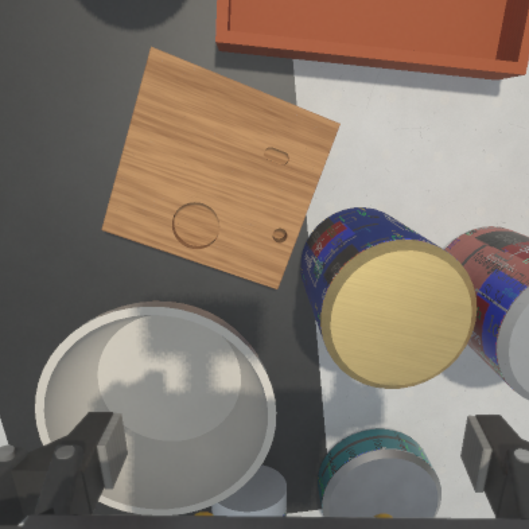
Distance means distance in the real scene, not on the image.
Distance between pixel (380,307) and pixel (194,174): 0.140 m
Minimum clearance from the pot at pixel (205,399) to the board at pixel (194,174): 0.026 m
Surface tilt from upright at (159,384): 90°
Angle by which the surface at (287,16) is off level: 0°
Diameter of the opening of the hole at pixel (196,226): 0.028 m
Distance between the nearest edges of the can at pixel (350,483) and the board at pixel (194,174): 0.126 m
